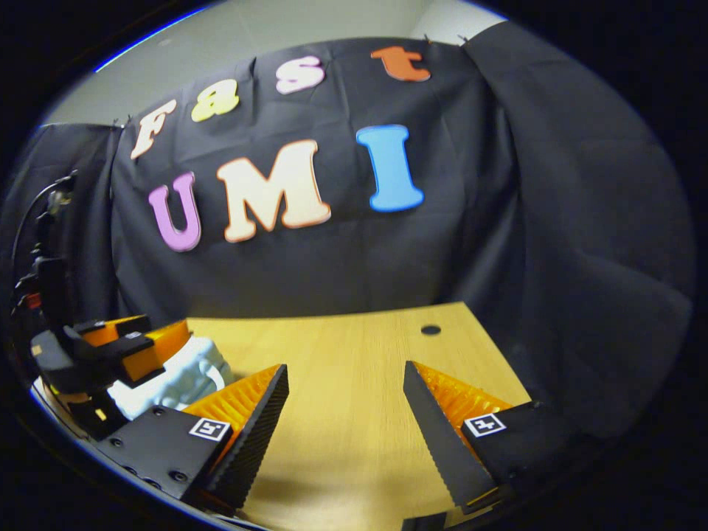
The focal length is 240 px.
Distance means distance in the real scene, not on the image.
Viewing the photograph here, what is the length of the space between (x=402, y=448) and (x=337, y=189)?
0.803 metres

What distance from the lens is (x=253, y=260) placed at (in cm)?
81.7

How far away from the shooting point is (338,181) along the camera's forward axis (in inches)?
29.51

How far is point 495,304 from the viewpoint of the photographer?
2.676 feet

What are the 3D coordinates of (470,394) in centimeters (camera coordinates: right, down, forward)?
(6.2, 7.5, 9.5)

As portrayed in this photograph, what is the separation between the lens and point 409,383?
0.132m

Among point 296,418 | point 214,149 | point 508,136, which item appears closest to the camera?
point 296,418

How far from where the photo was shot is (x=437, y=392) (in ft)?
0.337

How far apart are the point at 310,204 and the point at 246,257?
32.4 cm

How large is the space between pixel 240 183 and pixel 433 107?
31.20 inches

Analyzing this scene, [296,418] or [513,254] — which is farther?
[513,254]

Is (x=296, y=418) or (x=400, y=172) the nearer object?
(x=296, y=418)

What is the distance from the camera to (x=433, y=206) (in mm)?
746

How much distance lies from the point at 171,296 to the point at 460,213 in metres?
1.297

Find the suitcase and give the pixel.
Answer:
(190, 375)

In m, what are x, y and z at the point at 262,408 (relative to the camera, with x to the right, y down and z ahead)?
(-0.043, 0.077, 0.087)

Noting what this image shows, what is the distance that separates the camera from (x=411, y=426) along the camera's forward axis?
1.057ft

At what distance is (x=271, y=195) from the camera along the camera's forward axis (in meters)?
0.763
